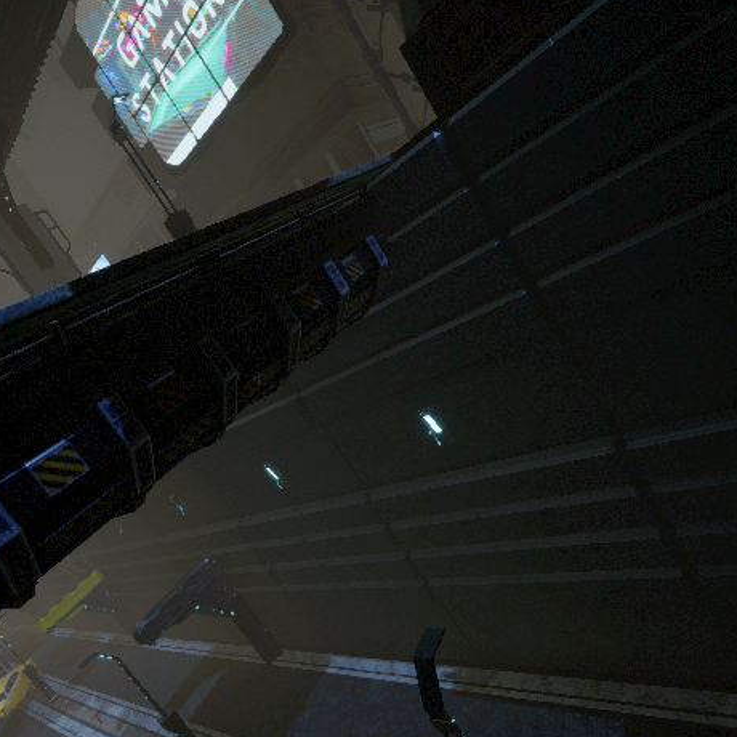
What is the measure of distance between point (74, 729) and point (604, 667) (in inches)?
957

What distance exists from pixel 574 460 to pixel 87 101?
1386 inches

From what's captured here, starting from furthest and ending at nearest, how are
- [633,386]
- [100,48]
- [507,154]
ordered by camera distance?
1. [100,48]
2. [633,386]
3. [507,154]

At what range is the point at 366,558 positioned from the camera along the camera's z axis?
1411cm

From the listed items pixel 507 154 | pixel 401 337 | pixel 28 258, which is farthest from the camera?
pixel 28 258

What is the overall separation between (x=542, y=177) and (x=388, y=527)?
895 centimetres

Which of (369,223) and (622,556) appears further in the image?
(622,556)

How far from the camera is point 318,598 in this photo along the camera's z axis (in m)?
16.2

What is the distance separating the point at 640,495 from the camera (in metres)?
9.44

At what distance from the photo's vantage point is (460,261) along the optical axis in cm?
892

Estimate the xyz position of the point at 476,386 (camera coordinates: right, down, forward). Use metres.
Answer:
(2.02, 0.39, 10.11)

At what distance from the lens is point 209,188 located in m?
24.2

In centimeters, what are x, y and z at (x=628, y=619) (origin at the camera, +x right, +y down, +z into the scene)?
(536, 526, 1105)

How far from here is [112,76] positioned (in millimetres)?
23340

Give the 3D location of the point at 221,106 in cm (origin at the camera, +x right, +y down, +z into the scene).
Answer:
(-623, -1092, 2155)

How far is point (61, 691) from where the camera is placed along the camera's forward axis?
88.2ft

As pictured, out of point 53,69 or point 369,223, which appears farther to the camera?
point 53,69

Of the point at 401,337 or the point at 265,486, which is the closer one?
the point at 401,337

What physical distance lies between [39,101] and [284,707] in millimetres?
39531

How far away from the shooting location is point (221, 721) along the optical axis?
17.4 meters

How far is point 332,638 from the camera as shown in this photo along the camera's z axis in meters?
17.4

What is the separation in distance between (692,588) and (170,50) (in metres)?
25.2

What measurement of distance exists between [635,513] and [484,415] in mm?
3077
